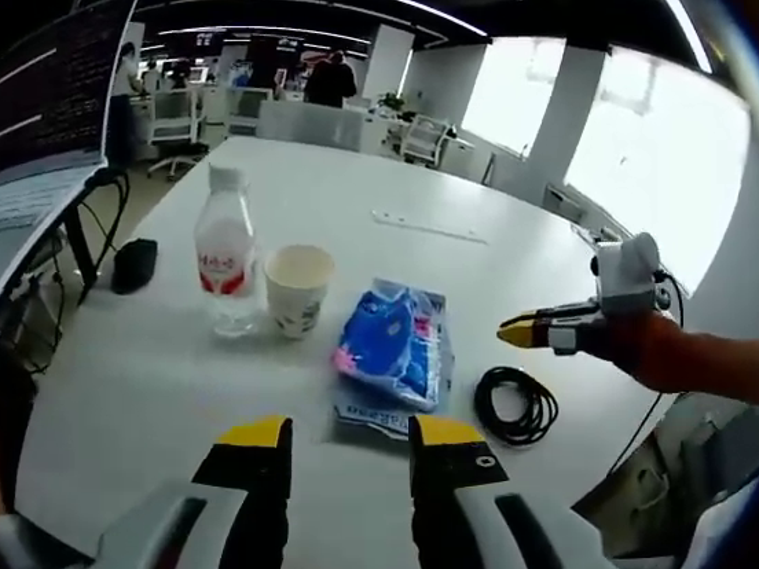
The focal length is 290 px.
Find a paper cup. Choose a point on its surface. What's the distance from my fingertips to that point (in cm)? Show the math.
Where the fingertips would meet: at (345, 403), depth ~ 12.4 cm
Paper cup: at (297, 270), depth ~ 28.6 cm
Forward = object depth - fingertip depth = 28.6 - 12.4 = 16.2 cm
Right of the fingertips ~ -5.0 cm
Down from the fingertips ~ -7.2 cm
Straight-line distance = sqrt(forward**2 + right**2 + down**2) = sqrt(16.2**2 + (-5.0)**2 + (-7.2)**2) = 18.4 cm
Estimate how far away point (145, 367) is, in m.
0.226
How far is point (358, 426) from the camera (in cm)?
24.3
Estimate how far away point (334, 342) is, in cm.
31.3
